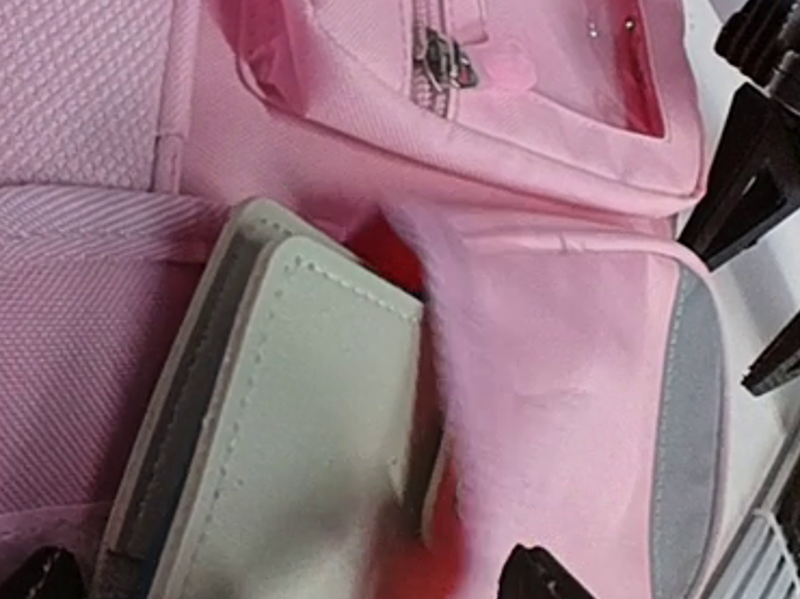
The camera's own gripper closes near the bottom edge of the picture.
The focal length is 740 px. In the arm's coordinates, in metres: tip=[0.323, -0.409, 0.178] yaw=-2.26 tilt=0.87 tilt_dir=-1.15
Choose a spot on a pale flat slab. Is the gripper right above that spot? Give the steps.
Pale flat slab: pixel (275, 502)
Spot straight below the gripper: (283, 574)
Error right in the image ≈ -0.002 m
Error up in the image ≈ 0.012 m
Image right, in the arm's axes = (cos(yaw), sin(yaw)) = (cos(-2.26), sin(-2.26)) = (-0.636, -0.772)
Image up, in the arm's axes = (-sin(yaw), cos(yaw)) = (0.772, -0.636)
Move = error right · image right + error up · image up = -0.002 · (-0.636, -0.772) + 0.012 · (0.772, -0.636) = (0.011, -0.006) m
Goal = tip + move = (0.323, -0.409) + (0.011, -0.006) = (0.334, -0.415) m
Distance to move = √(0.011² + (-0.006)²) = 0.013 m
Lined up (within 0.02 m)? 0.013 < 0.02, so yes
